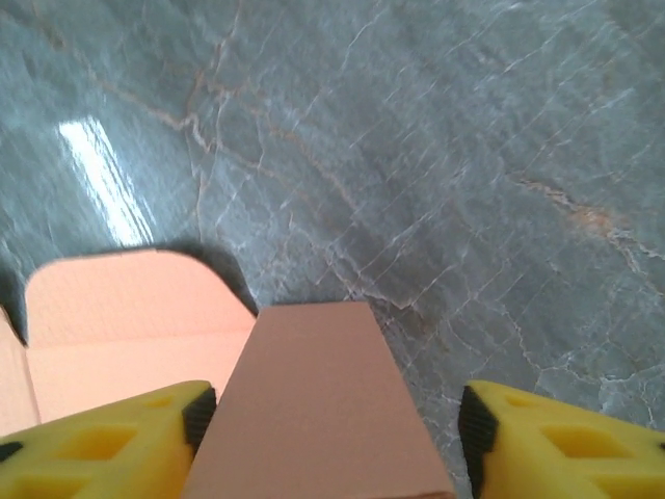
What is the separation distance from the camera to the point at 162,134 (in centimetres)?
15.0

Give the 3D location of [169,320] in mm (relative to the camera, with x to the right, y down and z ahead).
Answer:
(-66, 29, 159)

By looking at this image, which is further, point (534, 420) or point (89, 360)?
point (89, 360)

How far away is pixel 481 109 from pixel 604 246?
0.068 metres

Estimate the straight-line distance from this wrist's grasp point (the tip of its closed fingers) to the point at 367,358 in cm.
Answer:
1.4

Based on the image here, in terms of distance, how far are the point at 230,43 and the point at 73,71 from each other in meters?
0.060

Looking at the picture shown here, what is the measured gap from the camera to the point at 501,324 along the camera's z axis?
154 mm

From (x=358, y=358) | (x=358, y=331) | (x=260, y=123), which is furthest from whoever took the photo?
(x=260, y=123)

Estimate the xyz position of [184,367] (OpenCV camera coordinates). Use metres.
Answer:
(-0.061, 0.049, 0.162)

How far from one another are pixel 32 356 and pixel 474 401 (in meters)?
0.174

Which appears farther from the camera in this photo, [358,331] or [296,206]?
[296,206]

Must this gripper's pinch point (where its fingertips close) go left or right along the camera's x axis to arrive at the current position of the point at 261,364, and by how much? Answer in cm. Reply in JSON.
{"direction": "left", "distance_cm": 1.9}

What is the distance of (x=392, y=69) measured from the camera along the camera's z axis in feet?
0.468

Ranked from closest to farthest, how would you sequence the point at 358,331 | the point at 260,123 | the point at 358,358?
1. the point at 358,358
2. the point at 358,331
3. the point at 260,123

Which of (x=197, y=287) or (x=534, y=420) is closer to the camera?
(x=534, y=420)

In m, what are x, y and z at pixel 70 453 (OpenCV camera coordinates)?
(-0.044, 0.034, 0.066)

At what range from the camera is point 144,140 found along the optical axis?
151 mm

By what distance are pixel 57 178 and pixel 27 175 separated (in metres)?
0.012

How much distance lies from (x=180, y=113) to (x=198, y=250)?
5.1cm

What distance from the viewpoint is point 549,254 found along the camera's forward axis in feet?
0.489

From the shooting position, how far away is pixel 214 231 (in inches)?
6.09

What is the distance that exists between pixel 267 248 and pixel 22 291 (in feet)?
0.336

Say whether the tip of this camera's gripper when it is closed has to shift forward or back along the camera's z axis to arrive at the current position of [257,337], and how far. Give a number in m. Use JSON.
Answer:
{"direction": "forward", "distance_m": 0.027}

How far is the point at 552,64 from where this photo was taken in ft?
0.458

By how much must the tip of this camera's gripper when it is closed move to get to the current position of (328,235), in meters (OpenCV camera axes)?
(-0.003, -0.039, 0.059)

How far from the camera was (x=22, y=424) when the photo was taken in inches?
6.54

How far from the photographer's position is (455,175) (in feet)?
0.482
